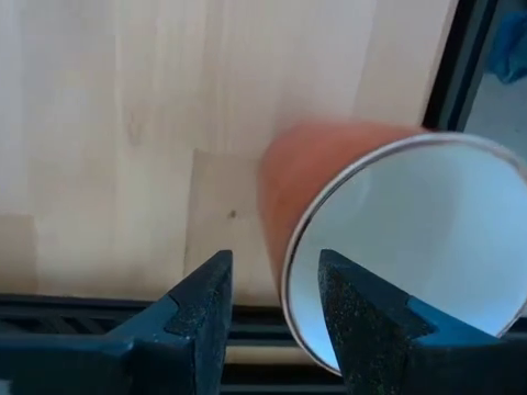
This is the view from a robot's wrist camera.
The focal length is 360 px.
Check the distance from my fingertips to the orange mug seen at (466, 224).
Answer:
Approximately 9.0 cm.
